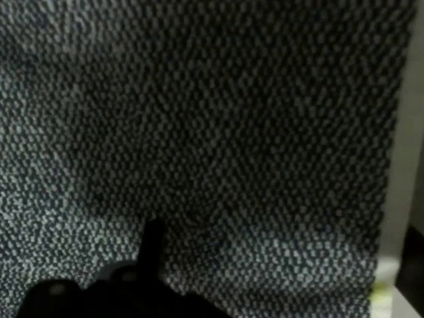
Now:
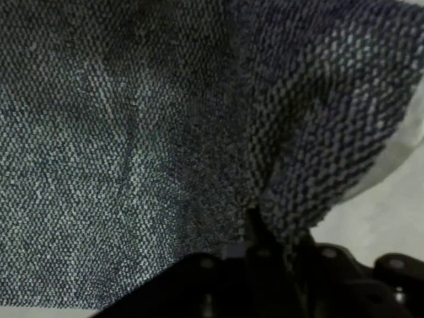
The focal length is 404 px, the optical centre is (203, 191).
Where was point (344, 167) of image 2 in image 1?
moved
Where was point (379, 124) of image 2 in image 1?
moved
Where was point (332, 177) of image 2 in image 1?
moved
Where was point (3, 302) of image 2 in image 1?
out of view
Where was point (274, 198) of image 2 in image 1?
moved
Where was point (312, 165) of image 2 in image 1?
moved
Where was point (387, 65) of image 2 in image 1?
moved
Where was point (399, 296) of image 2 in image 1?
on the gripper
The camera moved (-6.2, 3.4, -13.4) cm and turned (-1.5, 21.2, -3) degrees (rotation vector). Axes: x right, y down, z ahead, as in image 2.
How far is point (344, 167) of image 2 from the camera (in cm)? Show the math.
Match in image 1: it moved, so can't triangulate
Estimated depth ≈ 13.9 cm
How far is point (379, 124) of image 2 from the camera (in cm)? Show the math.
Match in image 1: it moved, so can't triangulate
Estimated depth ≈ 13.2 cm
